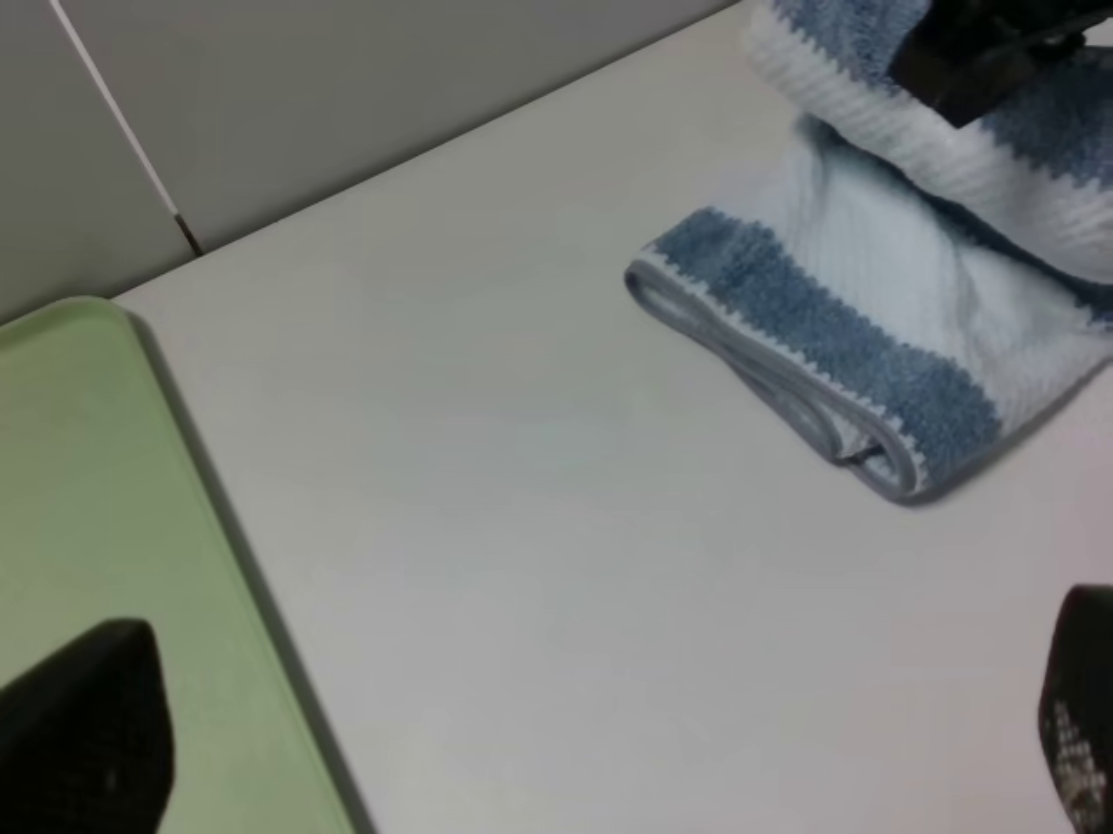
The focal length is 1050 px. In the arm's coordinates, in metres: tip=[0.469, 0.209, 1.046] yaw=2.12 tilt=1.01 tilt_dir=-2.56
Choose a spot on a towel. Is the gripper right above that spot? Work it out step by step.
Towel: at (870, 330)
Spot straight below the gripper: below the picture
Offset right in the picture: about 0.122 m
Offset up in the picture: about 0.256 m
Picture right, in the arm's axes = (cos(yaw), sin(yaw)) = (cos(2.12), sin(2.12)) = (-0.522, 0.853)
Picture up, in the arm's axes = (-sin(yaw), cos(yaw)) = (-0.853, -0.522)
Move = offset right * picture right + offset up * picture up = 0.122 * (-0.522, 0.853) + 0.256 * (-0.853, -0.522) = (-0.282, -0.030) m
Target = tip + move = (0.469, 0.209) + (-0.282, -0.030) = (0.187, 0.179) m
Distance to move = sqrt((-0.282)^2 + (-0.030)^2) = 0.284 m
Lined up (within 0.02 m)? 0.284 >= 0.02, so no
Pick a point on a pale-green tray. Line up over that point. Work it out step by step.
Pale-green tray: at (87, 506)
Spot straight below the gripper: below the picture
Offset right in the picture: about -0.244 m
Offset up in the picture: about 0.210 m
Picture right, in the arm's axes = (cos(yaw), sin(yaw)) = (cos(2.12), sin(2.12)) = (-0.522, 0.853)
Picture up, in the arm's axes = (-sin(yaw), cos(yaw)) = (-0.853, -0.522)
Move = offset right * picture right + offset up * picture up = -0.244 * (-0.522, 0.853) + 0.210 * (-0.853, -0.522) = (-0.052, -0.318) m
Target = tip + move = (0.469, 0.209) + (-0.052, -0.318) = (0.417, -0.109) m
Distance to move = sqrt((-0.052)^2 + (-0.318)^2) = 0.322 m
Already lined up (within 0.02 m)? 0.322 >= 0.02, so no
